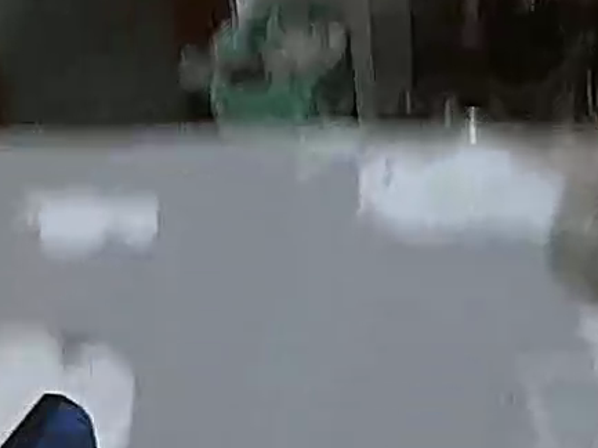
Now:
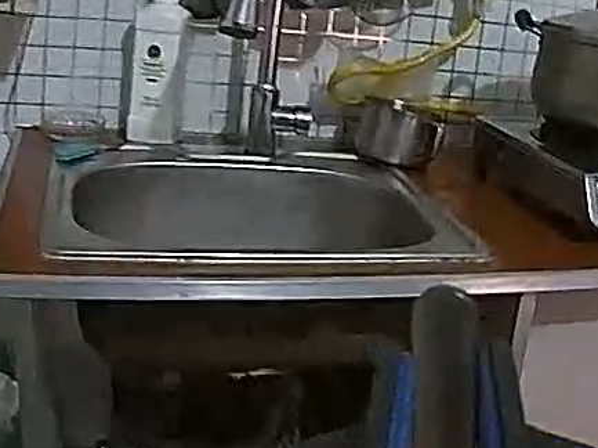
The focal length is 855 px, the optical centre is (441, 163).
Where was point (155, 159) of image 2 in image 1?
out of view
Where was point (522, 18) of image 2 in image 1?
out of view
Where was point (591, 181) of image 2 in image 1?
out of view
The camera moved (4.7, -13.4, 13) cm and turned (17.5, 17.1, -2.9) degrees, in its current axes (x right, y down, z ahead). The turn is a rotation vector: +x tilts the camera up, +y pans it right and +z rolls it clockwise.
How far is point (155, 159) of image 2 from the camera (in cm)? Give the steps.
Match in image 1: out of view, so can't triangulate
Depth by eye ≈ 119.3 cm
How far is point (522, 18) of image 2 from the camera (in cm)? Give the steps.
Match in image 1: out of view, so can't triangulate
Depth by eye ≈ 133.7 cm
